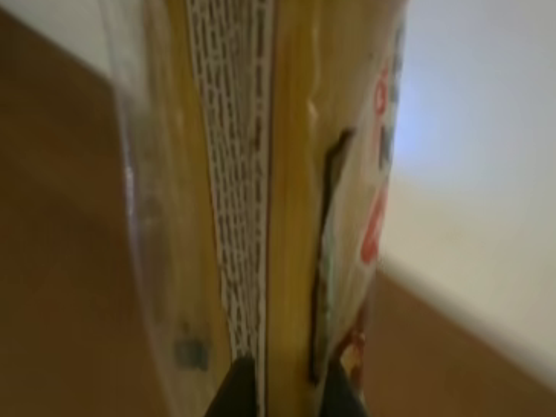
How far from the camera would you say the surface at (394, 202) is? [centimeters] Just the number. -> 49
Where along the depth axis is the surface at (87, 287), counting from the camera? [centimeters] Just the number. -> 44
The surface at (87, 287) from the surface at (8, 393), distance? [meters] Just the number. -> 0.10
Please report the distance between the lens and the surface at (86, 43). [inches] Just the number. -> 22
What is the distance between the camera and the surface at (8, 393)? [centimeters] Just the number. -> 38
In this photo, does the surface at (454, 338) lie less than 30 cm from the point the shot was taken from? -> no
